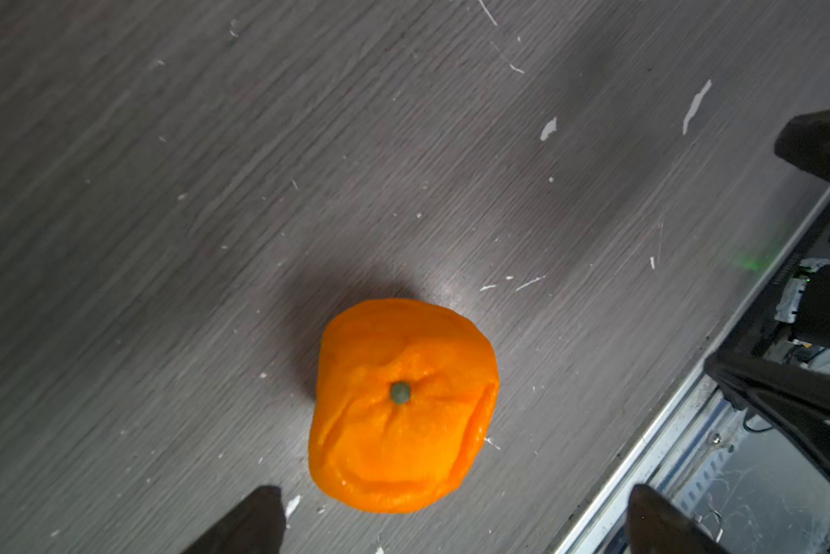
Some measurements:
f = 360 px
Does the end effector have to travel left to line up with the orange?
yes
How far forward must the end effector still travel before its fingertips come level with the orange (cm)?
2.7cm ahead.
